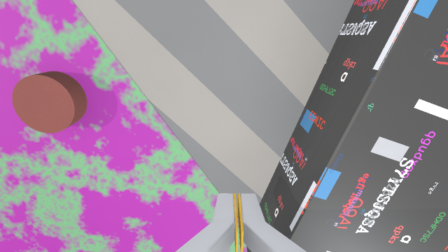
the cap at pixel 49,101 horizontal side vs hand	left
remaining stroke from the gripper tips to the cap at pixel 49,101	0.8 in
